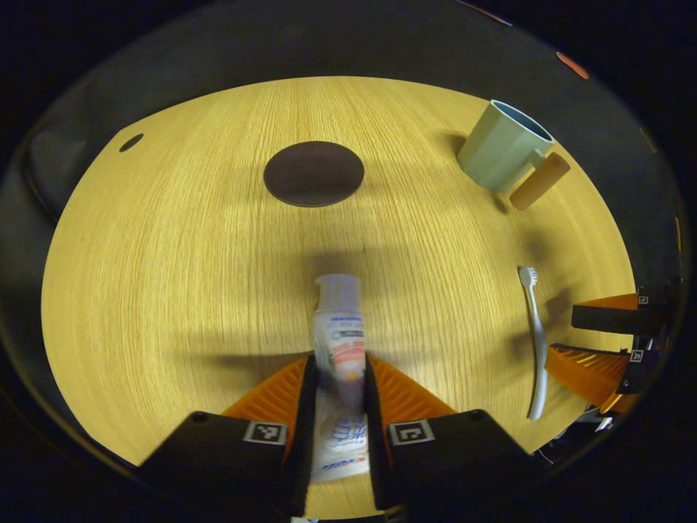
Which lies at the greater depth: the point at (x=414, y=133) or the pale wooden desktop near (x=178, y=247)? -> The point at (x=414, y=133) is further.
How far does the camera sit from the point at (x=160, y=235)? -> Depth: 6.8 inches.
Find the depth of the point at (x=194, y=394). -> 5.2 inches or so.
